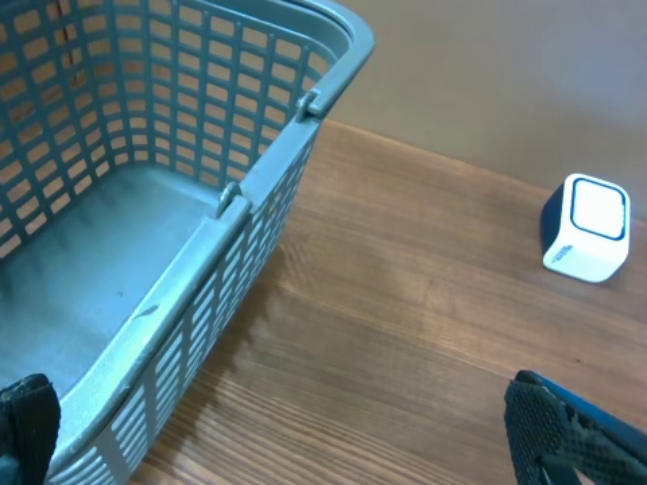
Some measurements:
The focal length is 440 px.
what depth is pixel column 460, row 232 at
The camera is 25.3 inches from pixel column 460, row 232.
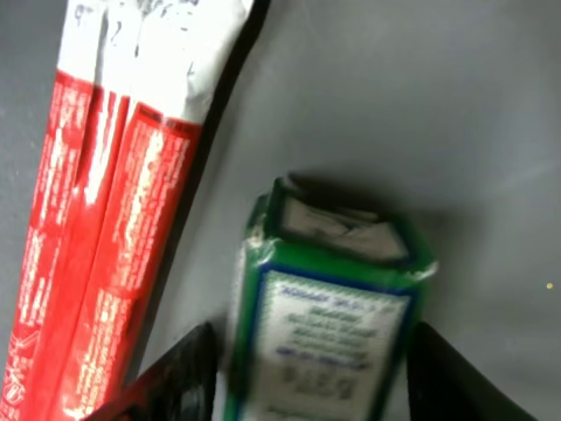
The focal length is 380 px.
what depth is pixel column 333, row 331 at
The camera is 2.9 inches from pixel column 333, row 331.
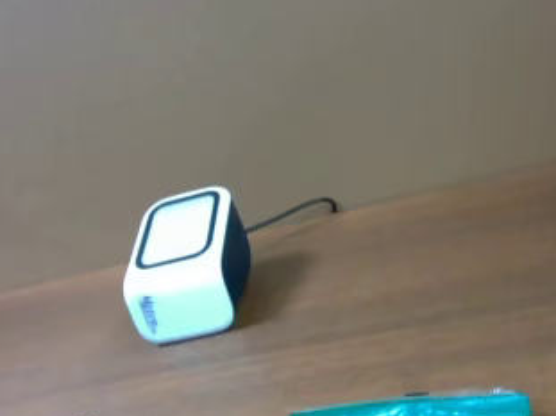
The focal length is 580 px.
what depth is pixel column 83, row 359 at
The camera is 21.2 inches from pixel column 83, row 359.
